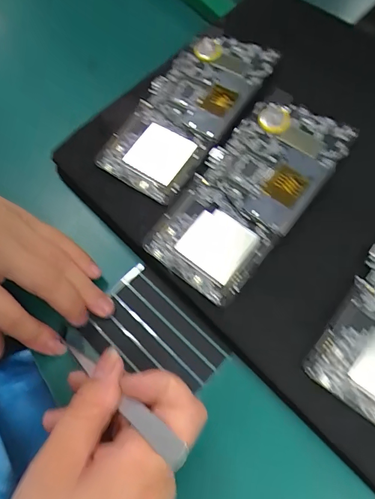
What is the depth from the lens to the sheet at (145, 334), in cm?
26.8
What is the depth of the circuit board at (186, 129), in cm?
30.8
